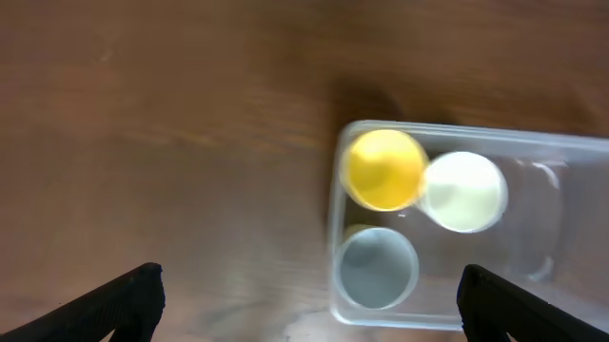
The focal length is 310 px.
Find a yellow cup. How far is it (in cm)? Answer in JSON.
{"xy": [383, 168], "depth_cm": 29.8}
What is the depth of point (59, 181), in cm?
35.1
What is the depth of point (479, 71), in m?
0.379
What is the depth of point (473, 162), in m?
0.290
